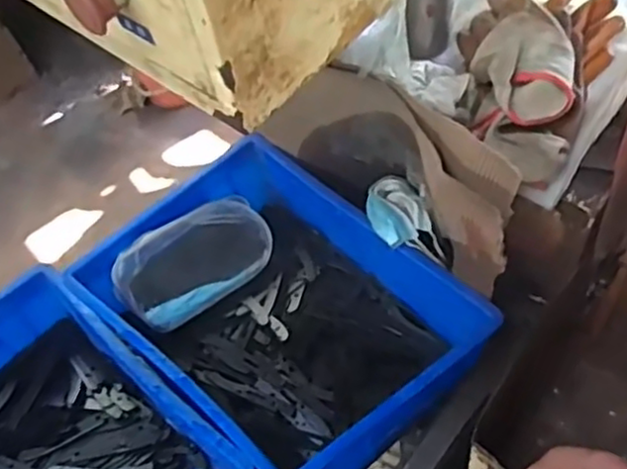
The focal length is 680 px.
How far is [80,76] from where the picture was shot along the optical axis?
2.123 m

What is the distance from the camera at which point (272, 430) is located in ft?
2.489

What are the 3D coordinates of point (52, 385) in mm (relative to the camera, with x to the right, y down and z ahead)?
(-315, 186, 826)

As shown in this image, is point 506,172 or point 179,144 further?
point 179,144

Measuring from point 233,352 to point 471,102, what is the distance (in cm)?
40.8

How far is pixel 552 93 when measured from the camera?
615 mm

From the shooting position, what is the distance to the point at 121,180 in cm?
192.3

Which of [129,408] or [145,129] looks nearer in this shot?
[129,408]

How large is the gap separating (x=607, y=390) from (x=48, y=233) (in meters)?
1.546

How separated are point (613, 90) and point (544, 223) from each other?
0.461ft

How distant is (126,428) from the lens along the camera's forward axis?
781 mm

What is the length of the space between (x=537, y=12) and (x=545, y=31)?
20 millimetres

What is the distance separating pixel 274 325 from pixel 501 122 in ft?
1.180

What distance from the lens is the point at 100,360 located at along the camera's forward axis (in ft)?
2.708

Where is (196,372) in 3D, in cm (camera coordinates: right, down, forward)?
(-13.9, 16.8, 81.0)

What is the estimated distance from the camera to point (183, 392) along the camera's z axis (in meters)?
0.685

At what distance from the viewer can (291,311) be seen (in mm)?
853

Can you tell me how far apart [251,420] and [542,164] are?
0.421 metres

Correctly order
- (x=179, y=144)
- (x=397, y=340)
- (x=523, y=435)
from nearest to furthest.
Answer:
(x=523, y=435) < (x=397, y=340) < (x=179, y=144)

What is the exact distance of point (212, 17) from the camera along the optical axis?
448mm

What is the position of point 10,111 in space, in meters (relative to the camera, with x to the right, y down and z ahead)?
(-0.860, -0.340, 2.058)

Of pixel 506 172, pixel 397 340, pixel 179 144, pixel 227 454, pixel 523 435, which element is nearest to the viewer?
pixel 506 172
